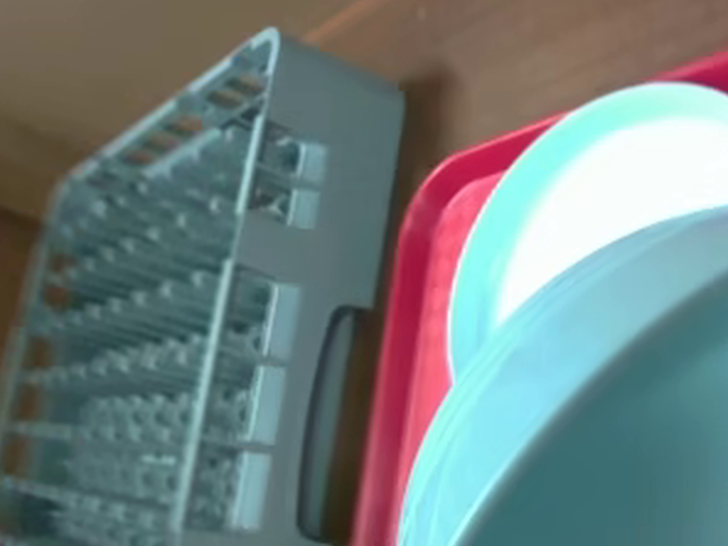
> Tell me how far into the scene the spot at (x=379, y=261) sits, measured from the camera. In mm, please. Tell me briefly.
The depth of the spot at (x=379, y=261) is 529 mm.
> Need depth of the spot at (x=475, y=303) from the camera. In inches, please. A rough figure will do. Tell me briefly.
In this image, the depth of the spot at (x=475, y=303) is roughly 17 in.
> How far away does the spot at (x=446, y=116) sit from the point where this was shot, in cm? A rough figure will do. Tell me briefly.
Along the camera's viewing axis, the spot at (x=446, y=116) is 52 cm out.
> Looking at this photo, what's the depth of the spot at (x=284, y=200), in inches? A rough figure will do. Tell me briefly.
The camera is separated from the spot at (x=284, y=200) by 20 in.
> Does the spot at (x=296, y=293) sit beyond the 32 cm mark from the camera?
Yes
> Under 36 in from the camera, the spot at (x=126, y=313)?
Yes
